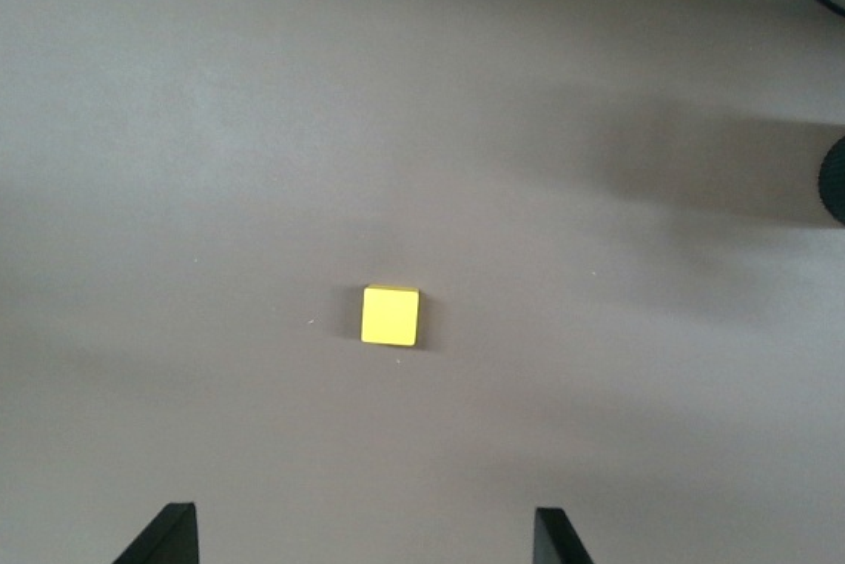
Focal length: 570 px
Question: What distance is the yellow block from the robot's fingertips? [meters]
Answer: 0.370 m.

